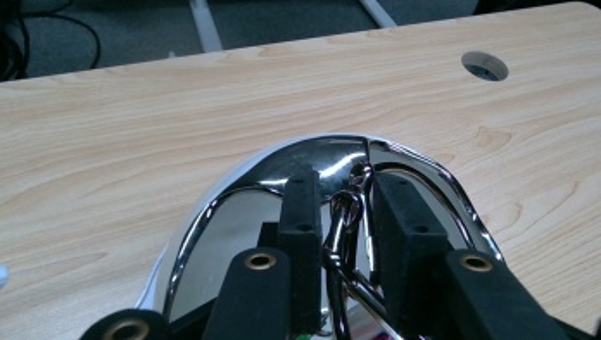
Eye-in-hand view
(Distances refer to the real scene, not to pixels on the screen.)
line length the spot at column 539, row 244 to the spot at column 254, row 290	26.6 cm
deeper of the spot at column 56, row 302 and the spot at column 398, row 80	The spot at column 398, row 80
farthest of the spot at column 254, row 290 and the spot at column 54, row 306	The spot at column 54, row 306
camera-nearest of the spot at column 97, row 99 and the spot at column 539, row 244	The spot at column 539, row 244
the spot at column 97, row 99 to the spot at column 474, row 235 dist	28.6 cm
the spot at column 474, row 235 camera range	14.7 cm
